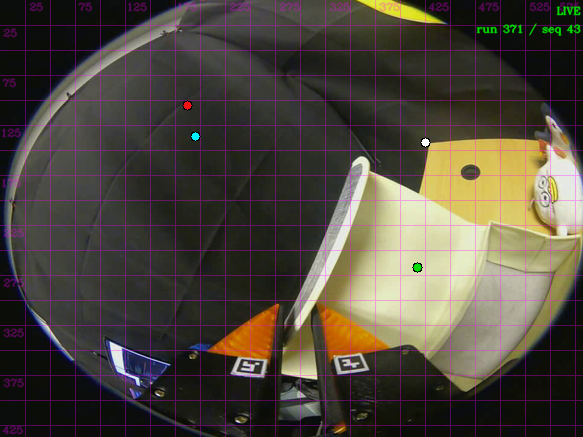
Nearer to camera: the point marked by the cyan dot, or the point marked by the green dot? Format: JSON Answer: {"estimate": "point marked by the green dot"}
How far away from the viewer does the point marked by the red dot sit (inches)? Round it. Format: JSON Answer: {"estimate_in": 20}
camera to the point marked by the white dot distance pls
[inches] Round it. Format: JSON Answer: {"estimate_in": 22}
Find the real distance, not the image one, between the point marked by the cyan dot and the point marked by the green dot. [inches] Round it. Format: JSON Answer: {"estimate_in": 26}
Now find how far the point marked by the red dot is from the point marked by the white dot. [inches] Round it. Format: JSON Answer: {"estimate_in": 33}
